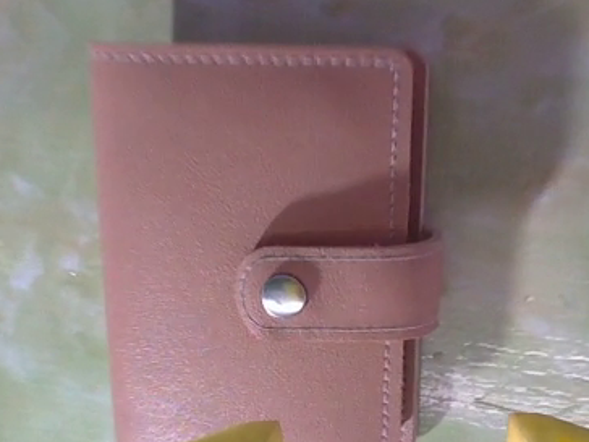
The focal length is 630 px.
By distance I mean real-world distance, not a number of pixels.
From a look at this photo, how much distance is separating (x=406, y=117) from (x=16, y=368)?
0.139 meters

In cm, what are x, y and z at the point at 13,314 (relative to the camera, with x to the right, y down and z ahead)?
(-7.9, 2.7, 19.2)

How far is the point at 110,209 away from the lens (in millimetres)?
150

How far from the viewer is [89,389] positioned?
0.627ft

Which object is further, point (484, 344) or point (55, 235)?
point (55, 235)

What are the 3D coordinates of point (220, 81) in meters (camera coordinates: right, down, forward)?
(-0.015, -0.029, 0.136)

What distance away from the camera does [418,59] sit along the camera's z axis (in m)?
0.135

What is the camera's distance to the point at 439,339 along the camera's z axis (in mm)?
156

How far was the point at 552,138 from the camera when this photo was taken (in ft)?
0.451

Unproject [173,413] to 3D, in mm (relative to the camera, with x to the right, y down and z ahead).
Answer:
(-29, 46, 159)

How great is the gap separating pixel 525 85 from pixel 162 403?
11.4cm

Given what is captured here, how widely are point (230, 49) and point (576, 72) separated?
7.6 cm

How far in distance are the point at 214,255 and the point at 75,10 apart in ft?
0.243

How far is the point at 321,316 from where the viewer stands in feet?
0.455

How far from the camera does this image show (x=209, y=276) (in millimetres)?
146

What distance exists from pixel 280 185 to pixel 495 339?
2.60 inches

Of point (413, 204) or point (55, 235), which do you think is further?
point (55, 235)

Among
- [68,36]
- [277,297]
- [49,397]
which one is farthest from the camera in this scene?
[49,397]

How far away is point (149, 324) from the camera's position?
6.06 inches

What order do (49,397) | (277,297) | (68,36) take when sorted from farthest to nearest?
(49,397), (68,36), (277,297)

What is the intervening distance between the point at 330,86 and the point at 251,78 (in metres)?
0.017

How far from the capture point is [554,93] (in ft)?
0.444

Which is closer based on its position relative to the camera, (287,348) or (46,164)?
(287,348)
